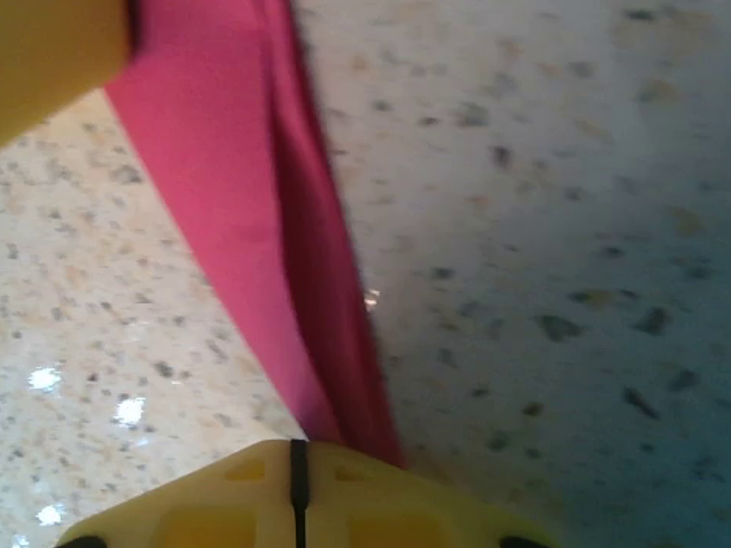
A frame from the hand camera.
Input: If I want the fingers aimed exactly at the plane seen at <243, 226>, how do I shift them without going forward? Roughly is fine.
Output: left 9 mm, then up 35 mm
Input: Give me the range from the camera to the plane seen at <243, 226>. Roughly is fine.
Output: 91 mm
